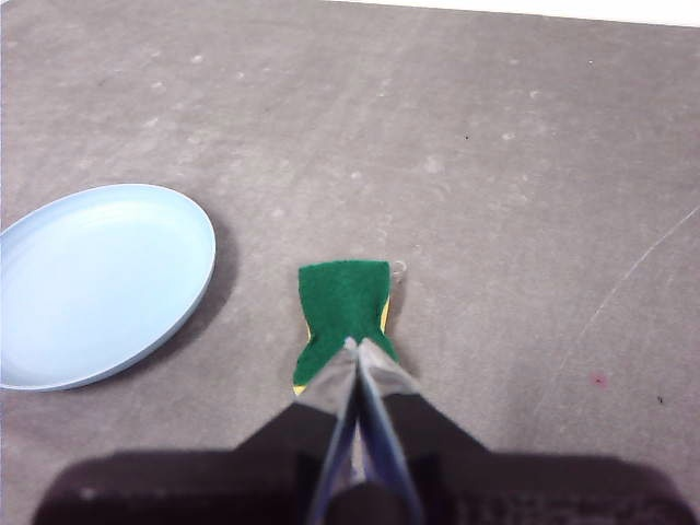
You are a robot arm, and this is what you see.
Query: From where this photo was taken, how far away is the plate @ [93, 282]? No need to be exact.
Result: Around 41 centimeters.
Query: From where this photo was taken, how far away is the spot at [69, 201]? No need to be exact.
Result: Around 45 centimeters.
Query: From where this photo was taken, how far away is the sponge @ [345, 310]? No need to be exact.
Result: Around 33 centimeters.
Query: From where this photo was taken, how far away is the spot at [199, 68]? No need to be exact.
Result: Around 64 centimeters.
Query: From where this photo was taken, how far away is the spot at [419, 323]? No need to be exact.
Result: Around 37 centimeters.
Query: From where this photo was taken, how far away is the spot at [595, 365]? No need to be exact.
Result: Around 33 centimeters.
